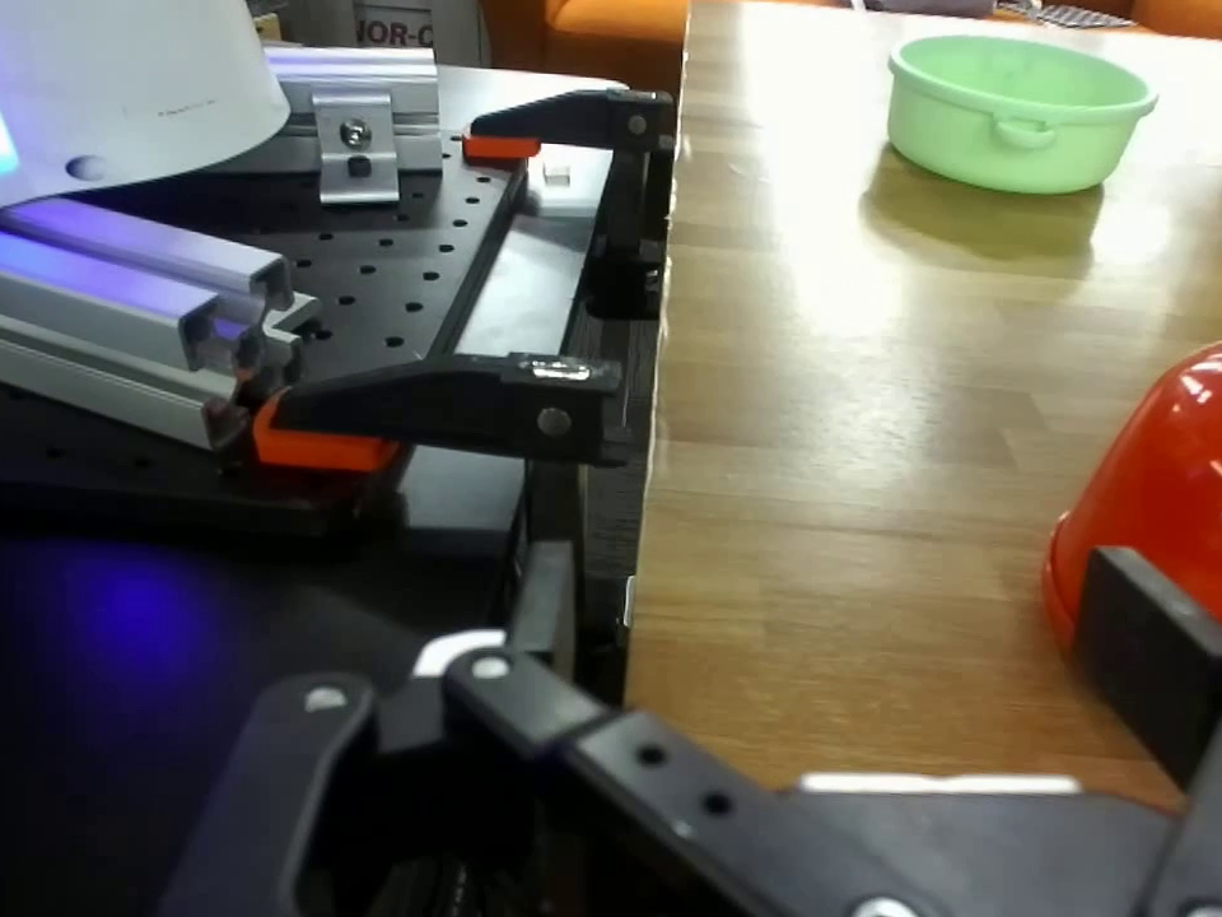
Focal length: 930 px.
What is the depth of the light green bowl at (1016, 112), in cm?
51.9
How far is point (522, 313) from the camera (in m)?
0.371
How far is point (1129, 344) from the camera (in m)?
0.409
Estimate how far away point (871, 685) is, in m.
0.247
